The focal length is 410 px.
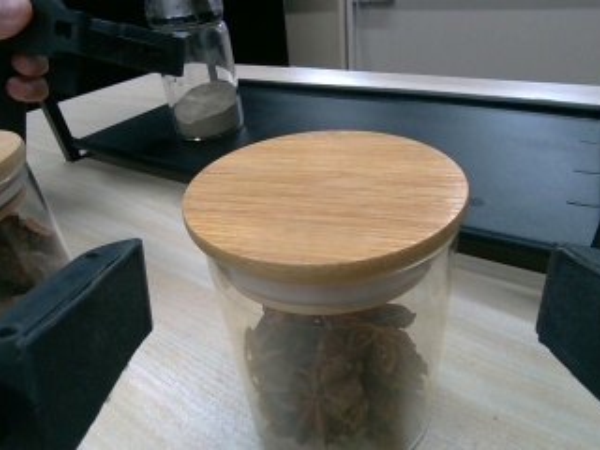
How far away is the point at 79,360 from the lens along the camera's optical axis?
0.218 ft

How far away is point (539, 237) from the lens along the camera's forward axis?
0.619 ft

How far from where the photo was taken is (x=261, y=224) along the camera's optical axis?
0.09 meters

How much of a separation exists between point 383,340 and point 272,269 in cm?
3.3

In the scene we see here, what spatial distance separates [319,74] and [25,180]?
45.4cm

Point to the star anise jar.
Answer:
(329, 300)

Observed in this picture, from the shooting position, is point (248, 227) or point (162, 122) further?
point (162, 122)

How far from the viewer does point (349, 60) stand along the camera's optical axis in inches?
64.83

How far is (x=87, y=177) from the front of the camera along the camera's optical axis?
32.5cm

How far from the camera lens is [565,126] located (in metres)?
0.29

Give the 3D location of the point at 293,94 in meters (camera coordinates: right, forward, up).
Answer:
(-0.006, 0.417, 0.133)

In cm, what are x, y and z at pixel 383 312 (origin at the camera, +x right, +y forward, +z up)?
(1.7, 8.4, -1.8)

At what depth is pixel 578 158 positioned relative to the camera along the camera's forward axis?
24.8 cm

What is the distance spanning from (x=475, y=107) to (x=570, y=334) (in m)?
0.29

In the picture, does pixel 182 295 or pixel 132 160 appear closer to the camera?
pixel 182 295

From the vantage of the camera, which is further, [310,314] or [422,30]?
[422,30]

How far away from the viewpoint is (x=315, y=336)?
87 mm

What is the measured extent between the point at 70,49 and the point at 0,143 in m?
0.10
